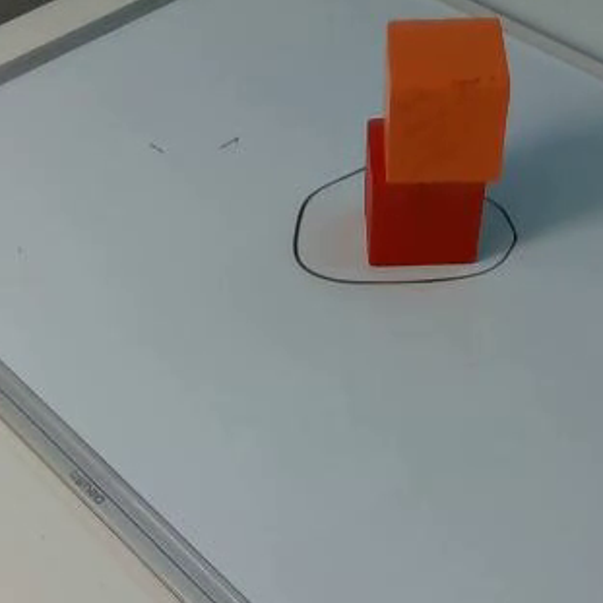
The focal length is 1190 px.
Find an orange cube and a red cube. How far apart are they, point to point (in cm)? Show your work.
Orange cube: at (446, 111), depth ≈ 49.7 cm
Red cube: at (421, 223), depth ≈ 54.7 cm
Offset across the image ≈ 3.8 cm
Depth offset = 54.7 - 49.7 = 5.0 cm
Straight-line distance = √(offset across the image² + depth offset²) = √(3.8² + 5.0²) = 6.3 cm
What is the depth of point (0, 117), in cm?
67.3
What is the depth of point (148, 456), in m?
0.50
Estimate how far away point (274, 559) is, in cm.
46.6
